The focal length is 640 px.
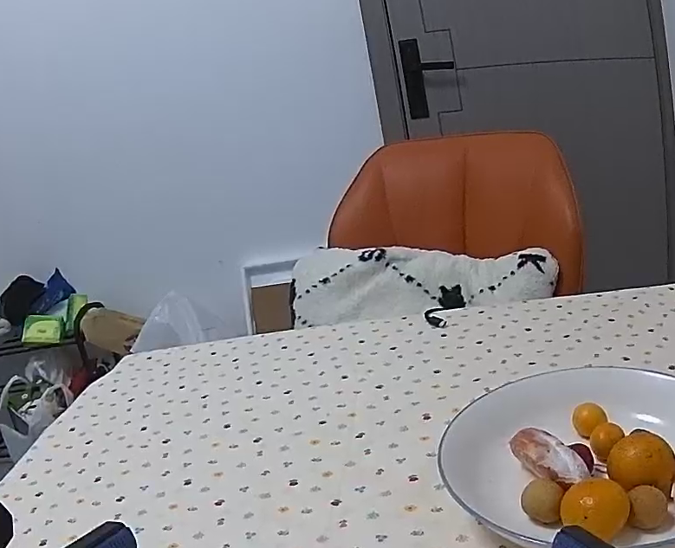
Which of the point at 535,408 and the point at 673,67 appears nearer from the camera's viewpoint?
the point at 535,408

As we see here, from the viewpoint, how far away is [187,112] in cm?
193.0

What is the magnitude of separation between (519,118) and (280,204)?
76.6 cm

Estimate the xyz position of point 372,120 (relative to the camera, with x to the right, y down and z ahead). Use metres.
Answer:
(0.101, -0.458, 1.891)

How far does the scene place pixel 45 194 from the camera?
2.04 meters

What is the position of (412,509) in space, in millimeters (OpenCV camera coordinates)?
(49, 152, 398)

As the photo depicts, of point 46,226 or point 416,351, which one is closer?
point 416,351

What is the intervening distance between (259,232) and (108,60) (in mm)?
750

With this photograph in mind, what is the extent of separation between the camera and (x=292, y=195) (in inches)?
77.74

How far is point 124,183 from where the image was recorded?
2.01m

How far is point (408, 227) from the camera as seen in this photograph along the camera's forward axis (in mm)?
1204

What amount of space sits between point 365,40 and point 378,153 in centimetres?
73.2

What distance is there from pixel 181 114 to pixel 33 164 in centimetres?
56.2

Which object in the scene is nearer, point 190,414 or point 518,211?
point 190,414

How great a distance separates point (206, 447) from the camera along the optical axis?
1.734 feet

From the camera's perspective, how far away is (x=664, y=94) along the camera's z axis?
1743 millimetres

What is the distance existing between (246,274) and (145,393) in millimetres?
1393

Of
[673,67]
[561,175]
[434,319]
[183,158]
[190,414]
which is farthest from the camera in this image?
[183,158]

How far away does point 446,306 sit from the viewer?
106.0 centimetres

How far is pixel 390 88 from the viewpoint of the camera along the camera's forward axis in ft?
6.06

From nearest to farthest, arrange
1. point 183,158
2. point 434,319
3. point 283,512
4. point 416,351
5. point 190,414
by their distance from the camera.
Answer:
1. point 283,512
2. point 190,414
3. point 416,351
4. point 434,319
5. point 183,158

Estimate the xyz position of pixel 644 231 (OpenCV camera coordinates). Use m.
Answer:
(0.957, -0.159, 1.877)

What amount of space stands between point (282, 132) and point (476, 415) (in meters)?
1.60
